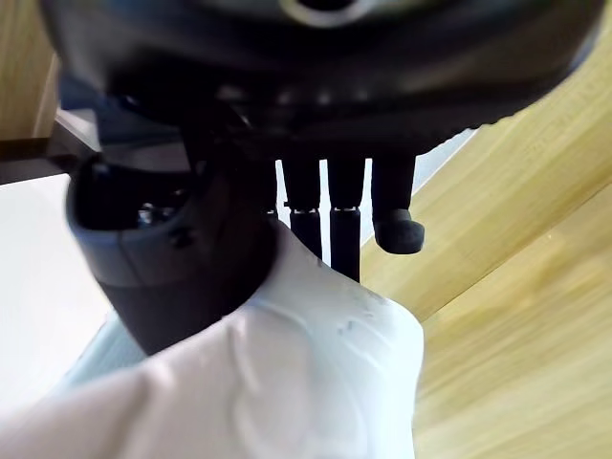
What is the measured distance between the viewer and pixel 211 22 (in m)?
0.038

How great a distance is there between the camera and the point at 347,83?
46 millimetres

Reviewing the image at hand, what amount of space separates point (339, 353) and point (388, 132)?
48 mm

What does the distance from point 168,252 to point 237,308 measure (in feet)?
0.070

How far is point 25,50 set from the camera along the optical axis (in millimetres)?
200

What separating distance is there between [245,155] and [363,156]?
1.19 inches

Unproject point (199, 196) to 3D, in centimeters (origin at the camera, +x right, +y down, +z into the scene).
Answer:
(-2.0, -0.7, 5.3)

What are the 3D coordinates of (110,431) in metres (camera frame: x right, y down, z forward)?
(-0.031, 0.031, 0.045)

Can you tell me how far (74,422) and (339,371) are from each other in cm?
4.7

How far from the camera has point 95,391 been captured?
49 millimetres

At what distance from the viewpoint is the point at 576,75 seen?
17.0cm

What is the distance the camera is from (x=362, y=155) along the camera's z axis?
0.236 feet

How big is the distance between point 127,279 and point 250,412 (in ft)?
0.107

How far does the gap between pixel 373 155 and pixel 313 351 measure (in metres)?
0.050

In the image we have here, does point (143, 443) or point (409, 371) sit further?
point (409, 371)

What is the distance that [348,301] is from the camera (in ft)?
0.242

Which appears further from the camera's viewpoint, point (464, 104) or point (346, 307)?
point (346, 307)

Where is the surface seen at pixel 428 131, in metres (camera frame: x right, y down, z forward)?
(0.024, -0.021, 0.058)

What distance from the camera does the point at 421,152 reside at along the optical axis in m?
0.081

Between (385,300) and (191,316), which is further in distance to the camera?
(385,300)

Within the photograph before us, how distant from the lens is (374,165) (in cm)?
11.5
